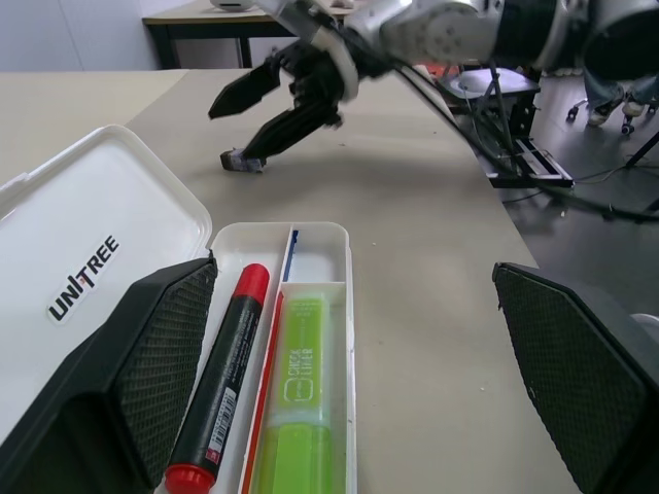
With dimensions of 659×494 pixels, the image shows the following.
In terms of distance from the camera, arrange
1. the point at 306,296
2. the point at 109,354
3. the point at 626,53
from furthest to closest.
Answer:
the point at 626,53
the point at 306,296
the point at 109,354

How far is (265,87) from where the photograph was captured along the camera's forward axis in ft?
1.17

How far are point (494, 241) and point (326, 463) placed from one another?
0.597 feet

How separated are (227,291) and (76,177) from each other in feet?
0.31

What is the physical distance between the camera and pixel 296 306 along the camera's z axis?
21.4 cm

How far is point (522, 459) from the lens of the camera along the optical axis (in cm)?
15.4

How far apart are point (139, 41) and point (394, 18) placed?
93.4cm

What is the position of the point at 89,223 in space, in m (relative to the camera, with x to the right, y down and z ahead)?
(-0.112, -0.012, 0.187)

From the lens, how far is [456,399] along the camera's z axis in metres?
0.18

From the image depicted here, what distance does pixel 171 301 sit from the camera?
0.07 m

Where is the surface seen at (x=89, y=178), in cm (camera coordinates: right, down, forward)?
(-11.8, -3.5, 19.8)

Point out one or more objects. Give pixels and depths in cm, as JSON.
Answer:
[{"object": "pencil case", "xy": [92, 247], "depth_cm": 18.4}]

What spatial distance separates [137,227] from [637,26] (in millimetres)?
344

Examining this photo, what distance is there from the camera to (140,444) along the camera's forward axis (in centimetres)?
6.2

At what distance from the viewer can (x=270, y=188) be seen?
0.33 meters

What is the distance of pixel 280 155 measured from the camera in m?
0.38

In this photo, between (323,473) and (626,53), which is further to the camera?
(626,53)

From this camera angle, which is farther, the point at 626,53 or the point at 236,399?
the point at 626,53
